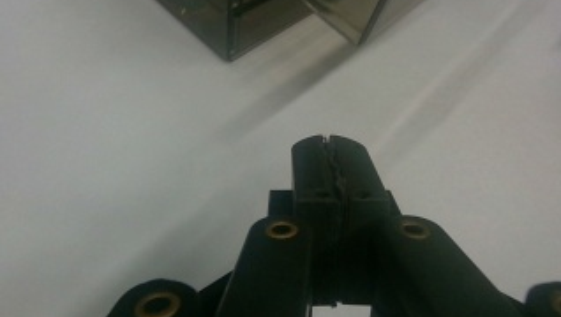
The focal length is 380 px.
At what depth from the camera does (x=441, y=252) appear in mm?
67

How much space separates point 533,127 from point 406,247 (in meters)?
0.226

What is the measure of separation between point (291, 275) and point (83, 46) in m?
0.212

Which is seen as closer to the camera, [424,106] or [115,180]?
[115,180]

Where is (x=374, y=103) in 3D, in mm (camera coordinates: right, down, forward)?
(58, -34, 232)

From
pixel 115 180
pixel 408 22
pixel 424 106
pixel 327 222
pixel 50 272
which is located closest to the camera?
pixel 327 222

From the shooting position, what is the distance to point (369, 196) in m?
0.083

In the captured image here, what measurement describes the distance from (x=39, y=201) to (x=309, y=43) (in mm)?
176

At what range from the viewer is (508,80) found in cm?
26.0

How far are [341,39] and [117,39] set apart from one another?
0.140 meters

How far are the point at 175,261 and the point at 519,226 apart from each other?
18.0 centimetres

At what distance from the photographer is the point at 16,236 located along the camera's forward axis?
165 millimetres

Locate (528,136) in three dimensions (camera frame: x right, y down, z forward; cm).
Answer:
(15.7, -1.4, 23.8)

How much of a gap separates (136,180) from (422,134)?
0.160 m

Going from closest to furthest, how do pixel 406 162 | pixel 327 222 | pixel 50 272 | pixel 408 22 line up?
1. pixel 327 222
2. pixel 50 272
3. pixel 406 162
4. pixel 408 22

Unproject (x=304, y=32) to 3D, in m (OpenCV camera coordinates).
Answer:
(0.016, -0.084, 0.253)

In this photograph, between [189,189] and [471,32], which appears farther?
[471,32]

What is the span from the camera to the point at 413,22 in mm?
276

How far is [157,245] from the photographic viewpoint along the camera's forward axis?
17.2cm

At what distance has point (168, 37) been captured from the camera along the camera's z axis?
23.3cm

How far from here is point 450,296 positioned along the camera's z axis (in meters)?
0.057

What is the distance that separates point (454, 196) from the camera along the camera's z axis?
20.7cm

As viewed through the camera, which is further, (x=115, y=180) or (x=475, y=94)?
(x=475, y=94)
